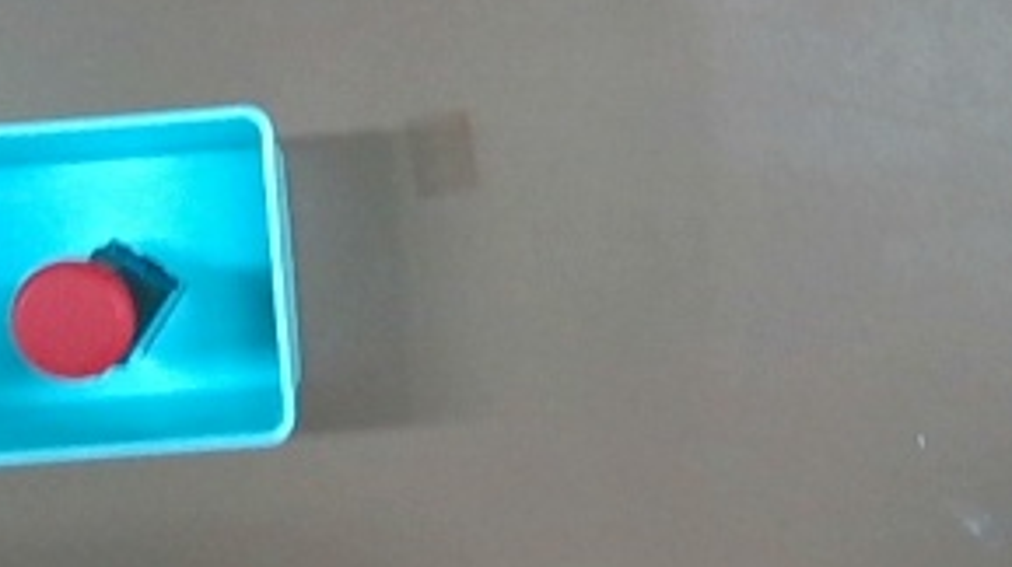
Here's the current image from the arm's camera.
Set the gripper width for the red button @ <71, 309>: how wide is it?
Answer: 0.040 metres
